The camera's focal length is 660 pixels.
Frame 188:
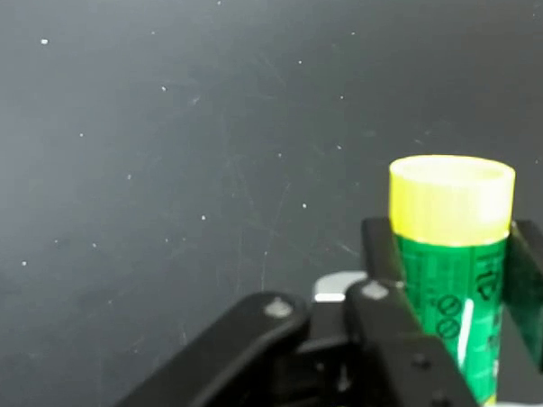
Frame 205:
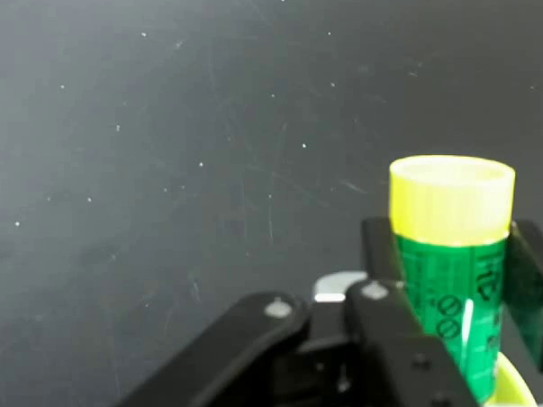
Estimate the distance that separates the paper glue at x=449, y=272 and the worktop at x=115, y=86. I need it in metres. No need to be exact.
0.20 m.
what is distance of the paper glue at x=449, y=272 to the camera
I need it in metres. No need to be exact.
0.15 m.
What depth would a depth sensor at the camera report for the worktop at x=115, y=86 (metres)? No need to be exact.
0.31 m.
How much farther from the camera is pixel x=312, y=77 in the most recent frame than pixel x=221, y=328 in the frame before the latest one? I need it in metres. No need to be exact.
0.24 m.
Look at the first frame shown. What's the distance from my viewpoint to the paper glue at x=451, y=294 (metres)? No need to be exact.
0.16 m.
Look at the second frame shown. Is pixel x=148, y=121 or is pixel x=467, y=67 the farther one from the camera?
Pixel x=467, y=67.
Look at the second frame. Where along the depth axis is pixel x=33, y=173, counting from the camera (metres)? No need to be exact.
0.28 m.
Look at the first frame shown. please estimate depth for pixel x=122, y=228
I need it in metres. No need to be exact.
0.31 m.
